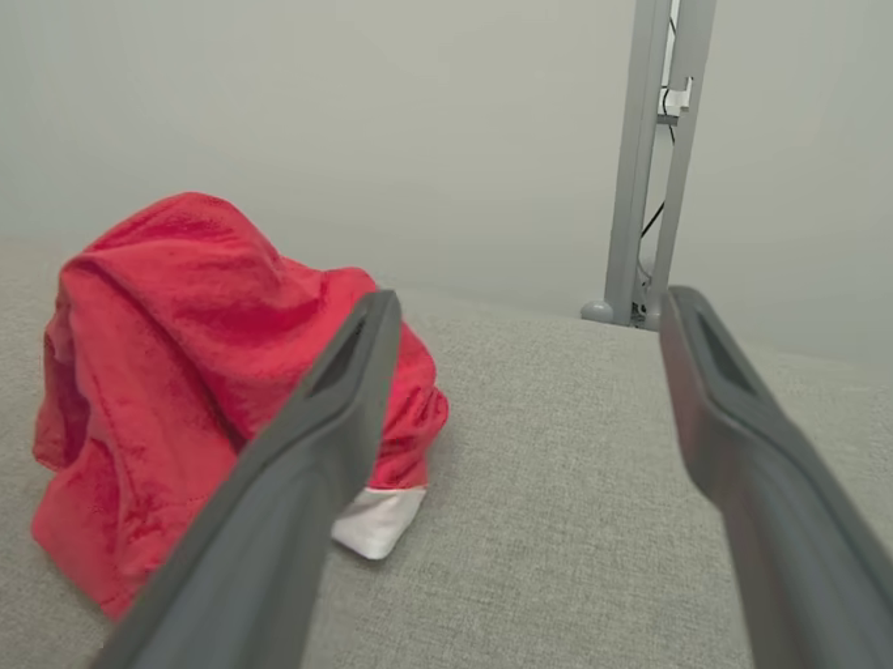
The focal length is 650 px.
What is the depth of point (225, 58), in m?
0.711
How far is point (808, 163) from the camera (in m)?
0.637
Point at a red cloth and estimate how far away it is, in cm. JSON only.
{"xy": [192, 327], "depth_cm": 20.0}
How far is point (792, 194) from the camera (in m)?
0.652
